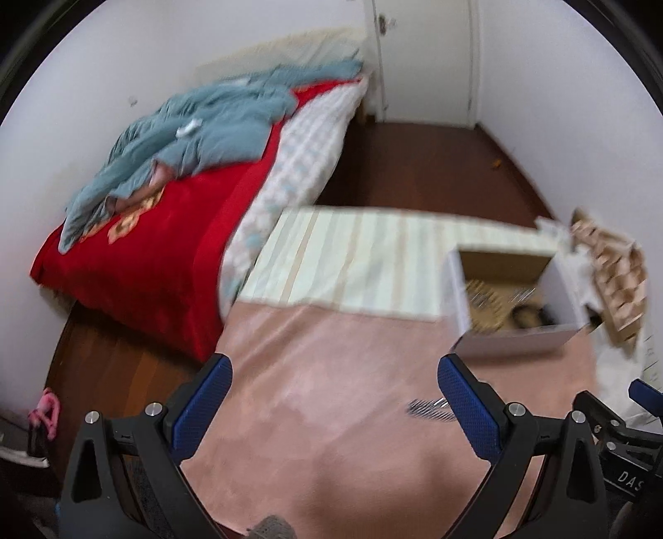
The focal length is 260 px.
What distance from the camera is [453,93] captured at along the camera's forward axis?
1588mm

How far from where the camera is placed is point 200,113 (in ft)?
2.33

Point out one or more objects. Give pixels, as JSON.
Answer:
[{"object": "chain", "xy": [429, 409]}]

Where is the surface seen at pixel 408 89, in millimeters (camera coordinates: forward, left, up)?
(1670, -652, 1655)

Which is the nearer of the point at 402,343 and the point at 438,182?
the point at 402,343

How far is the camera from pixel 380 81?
1648 mm

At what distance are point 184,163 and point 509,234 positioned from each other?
81.9 centimetres

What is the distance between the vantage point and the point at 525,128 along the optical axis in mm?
1012

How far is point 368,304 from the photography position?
0.34 meters

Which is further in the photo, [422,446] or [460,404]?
[422,446]

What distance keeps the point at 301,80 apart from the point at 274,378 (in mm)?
1871

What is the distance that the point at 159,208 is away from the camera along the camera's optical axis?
49.4cm

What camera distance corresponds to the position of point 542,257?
0.894 feet

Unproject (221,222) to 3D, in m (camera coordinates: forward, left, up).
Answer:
(0.406, 0.195, 0.103)

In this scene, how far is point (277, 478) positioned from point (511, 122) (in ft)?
6.78

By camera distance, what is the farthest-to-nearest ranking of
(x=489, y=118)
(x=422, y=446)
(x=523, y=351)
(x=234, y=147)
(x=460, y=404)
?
(x=489, y=118) > (x=234, y=147) > (x=523, y=351) > (x=422, y=446) > (x=460, y=404)

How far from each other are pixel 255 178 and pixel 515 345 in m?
0.56

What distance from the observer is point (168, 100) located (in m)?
0.89
